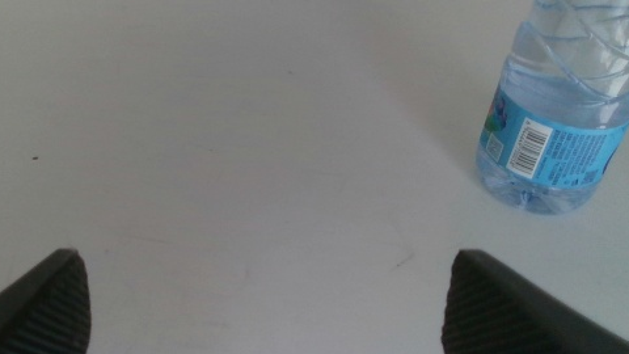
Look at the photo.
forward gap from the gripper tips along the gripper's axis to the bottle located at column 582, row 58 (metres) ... 0.17
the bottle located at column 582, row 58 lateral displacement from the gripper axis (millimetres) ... right by 152
